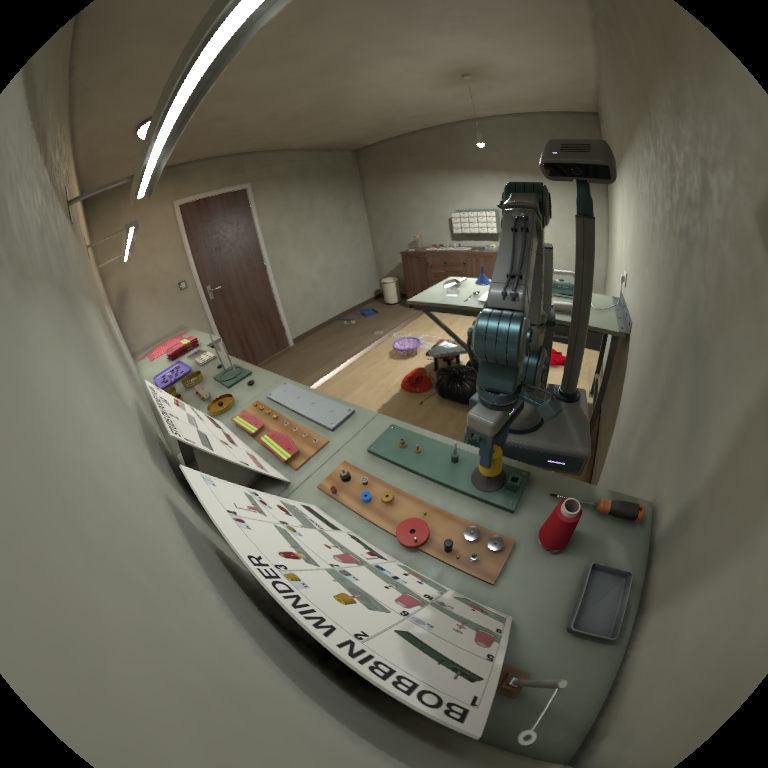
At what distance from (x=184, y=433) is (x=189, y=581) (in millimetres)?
366

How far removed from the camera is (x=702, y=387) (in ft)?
0.91

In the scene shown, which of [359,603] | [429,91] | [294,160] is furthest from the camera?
[294,160]

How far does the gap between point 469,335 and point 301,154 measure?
3.83m

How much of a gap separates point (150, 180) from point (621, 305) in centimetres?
226.7

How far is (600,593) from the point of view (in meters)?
0.28

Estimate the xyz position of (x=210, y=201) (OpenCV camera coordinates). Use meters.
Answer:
(-1.753, -1.844, 2.153)

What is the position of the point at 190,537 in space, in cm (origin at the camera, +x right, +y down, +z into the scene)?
(-22.3, 17.7, 25.0)

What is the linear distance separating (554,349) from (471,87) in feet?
8.28

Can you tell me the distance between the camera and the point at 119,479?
0.15m

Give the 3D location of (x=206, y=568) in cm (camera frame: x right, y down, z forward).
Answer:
(-17.7, 18.4, 21.0)

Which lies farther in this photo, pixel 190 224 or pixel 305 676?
pixel 190 224

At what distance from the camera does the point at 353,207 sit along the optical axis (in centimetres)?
363.9

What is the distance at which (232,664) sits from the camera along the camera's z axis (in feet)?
0.29

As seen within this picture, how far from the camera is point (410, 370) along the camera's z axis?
8.197ft

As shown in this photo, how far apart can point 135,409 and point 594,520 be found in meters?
0.98

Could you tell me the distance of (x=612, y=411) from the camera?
1.14 m

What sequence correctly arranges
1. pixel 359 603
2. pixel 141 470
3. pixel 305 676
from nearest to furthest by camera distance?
pixel 305 676
pixel 359 603
pixel 141 470

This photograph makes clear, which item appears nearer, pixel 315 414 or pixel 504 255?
pixel 504 255

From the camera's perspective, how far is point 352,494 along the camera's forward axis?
1.810 ft

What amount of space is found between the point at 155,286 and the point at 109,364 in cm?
239.1

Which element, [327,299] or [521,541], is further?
[327,299]

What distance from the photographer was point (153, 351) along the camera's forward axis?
1.89 m
